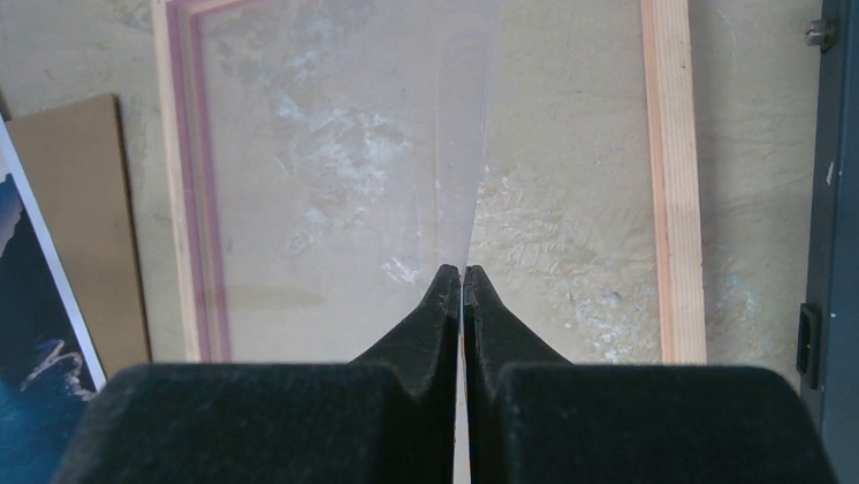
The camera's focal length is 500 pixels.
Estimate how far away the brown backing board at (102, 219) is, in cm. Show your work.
Actual span ≈ 18.9 cm
Edges: (59, 109), (143, 321)
Span in pixels = √((143 - 59)² + (321 - 109)²) = 228 px
Depth = focal length · actual span / span in pixels = 500 · 18.9 / 228 = 41.4 cm
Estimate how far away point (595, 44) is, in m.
0.256
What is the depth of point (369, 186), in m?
0.309
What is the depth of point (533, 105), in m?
0.270
